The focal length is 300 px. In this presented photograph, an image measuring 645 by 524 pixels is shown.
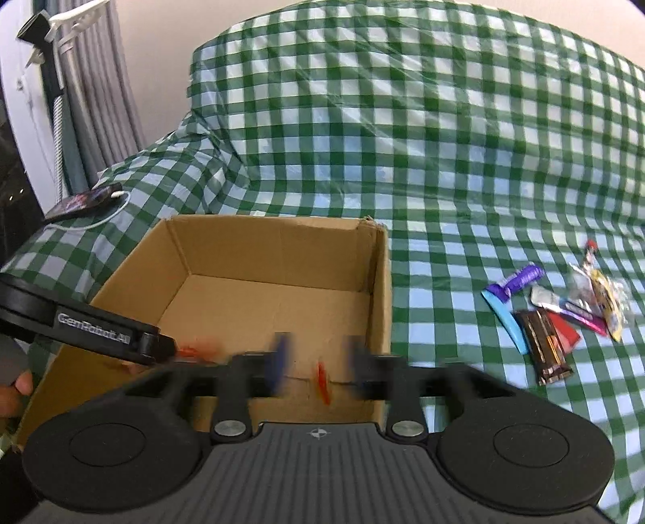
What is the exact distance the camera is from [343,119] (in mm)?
521

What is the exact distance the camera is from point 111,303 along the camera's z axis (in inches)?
10.69

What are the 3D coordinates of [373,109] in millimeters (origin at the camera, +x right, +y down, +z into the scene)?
(99, -299, 500)

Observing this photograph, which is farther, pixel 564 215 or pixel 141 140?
pixel 141 140

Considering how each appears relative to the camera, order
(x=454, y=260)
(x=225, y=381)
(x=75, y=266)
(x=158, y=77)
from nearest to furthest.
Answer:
1. (x=225, y=381)
2. (x=75, y=266)
3. (x=454, y=260)
4. (x=158, y=77)

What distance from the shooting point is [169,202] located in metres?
0.444

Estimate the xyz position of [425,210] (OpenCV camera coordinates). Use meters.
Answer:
(0.197, -0.111, 0.533)

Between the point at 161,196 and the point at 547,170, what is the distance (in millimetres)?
721

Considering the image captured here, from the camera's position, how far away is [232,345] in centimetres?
32.9

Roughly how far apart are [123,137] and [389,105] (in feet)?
2.737

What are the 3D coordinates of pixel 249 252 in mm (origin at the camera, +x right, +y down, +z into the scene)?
(-89, -22, 374)

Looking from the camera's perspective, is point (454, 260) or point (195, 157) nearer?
point (454, 260)

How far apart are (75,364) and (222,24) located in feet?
2.751

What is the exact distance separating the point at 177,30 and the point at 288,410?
98.1 centimetres

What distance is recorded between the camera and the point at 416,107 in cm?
47.6

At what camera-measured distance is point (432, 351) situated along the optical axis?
1.092 ft

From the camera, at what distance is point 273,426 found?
5.8cm

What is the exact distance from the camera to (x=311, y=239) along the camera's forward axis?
1.114ft

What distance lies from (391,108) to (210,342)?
0.489m

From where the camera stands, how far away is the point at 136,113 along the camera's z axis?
2.608ft

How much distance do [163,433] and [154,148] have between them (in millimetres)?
654

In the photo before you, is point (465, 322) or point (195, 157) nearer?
point (465, 322)

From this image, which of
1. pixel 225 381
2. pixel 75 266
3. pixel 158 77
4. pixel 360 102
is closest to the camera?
pixel 225 381
